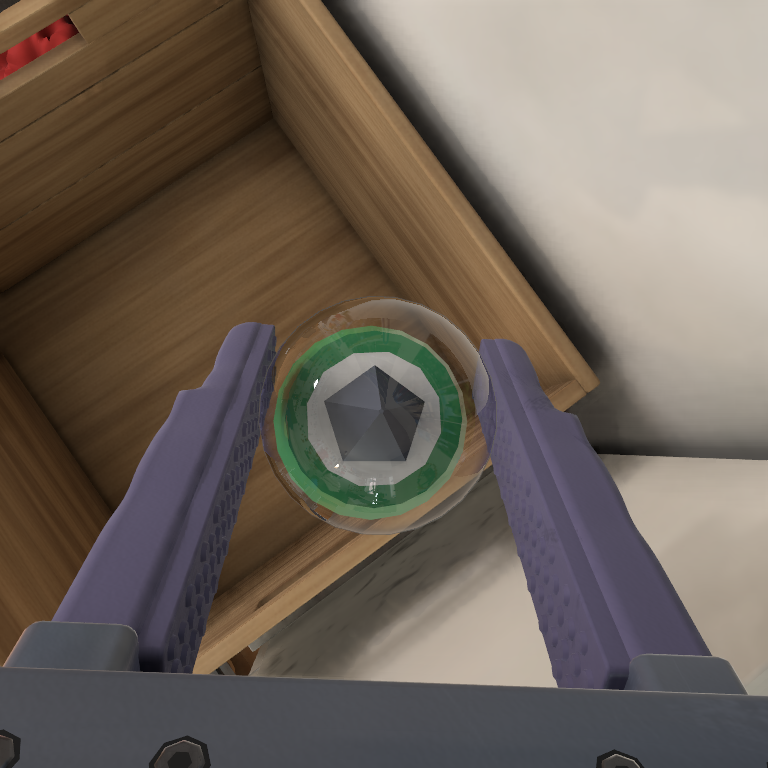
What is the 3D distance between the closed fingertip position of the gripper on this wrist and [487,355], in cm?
2.9

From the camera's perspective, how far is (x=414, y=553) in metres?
0.510

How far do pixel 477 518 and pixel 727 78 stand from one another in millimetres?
351

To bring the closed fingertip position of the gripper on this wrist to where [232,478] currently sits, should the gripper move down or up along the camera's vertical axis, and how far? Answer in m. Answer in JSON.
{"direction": "down", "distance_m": 0.022}

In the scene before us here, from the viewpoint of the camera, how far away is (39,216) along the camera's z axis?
0.493 meters

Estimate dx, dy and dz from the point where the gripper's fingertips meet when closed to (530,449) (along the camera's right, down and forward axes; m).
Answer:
(0.029, 0.018, -0.049)

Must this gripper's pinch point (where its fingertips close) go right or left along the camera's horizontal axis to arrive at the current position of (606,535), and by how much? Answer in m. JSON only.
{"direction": "right", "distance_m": 0.036}

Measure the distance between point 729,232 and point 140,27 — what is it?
35.7 centimetres

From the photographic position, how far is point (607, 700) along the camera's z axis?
0.061 meters

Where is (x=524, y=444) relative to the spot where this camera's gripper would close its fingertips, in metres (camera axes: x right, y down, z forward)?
(0.028, 0.017, -0.047)

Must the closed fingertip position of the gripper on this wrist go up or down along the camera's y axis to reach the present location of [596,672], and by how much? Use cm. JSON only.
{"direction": "down", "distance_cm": 4.2}

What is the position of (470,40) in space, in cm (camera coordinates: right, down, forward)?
(3.7, -14.9, 27.9)

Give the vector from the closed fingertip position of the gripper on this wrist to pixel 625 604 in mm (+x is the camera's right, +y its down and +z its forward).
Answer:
(34, 35, -83)

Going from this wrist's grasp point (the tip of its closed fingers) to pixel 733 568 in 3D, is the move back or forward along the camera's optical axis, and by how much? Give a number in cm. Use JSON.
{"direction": "forward", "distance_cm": 3.2}

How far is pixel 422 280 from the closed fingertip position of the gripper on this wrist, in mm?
324

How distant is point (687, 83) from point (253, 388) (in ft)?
0.527

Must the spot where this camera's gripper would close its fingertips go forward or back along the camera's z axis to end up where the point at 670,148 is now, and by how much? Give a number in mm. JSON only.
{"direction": "forward", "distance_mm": 48}

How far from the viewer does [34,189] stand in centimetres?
46.2

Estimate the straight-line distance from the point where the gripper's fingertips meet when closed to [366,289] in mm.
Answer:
415

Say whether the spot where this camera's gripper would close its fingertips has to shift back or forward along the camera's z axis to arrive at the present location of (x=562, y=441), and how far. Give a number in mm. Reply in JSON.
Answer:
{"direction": "back", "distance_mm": 46}
